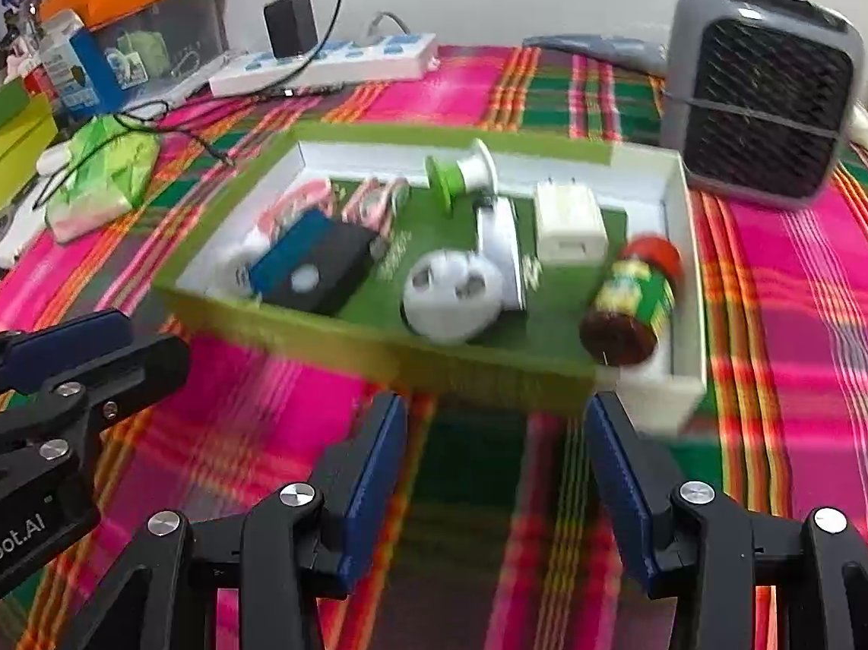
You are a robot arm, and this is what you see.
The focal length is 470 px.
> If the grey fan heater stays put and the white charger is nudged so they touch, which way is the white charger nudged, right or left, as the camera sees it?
right
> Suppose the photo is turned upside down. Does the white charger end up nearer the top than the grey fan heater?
yes
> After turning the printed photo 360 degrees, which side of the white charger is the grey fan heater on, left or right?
right
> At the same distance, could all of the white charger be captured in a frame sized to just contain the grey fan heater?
yes
